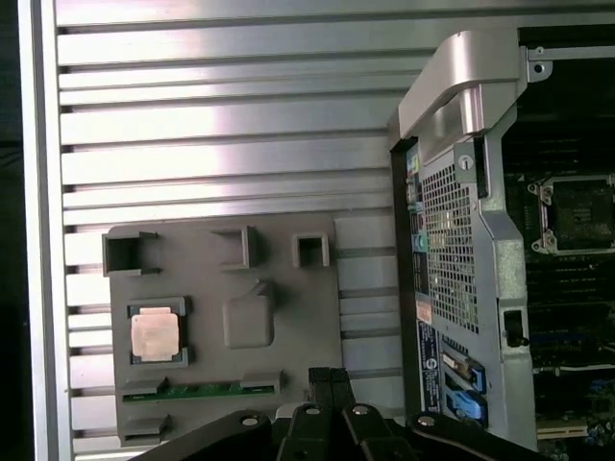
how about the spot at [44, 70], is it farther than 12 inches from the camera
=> yes
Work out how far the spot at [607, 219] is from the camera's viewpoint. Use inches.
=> ~14.1 inches
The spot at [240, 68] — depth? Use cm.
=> ~38.0 centimeters
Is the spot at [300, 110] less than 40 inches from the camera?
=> yes
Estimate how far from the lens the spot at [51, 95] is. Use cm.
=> ~37.5 centimeters
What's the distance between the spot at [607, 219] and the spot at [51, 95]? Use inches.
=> ~21.8 inches
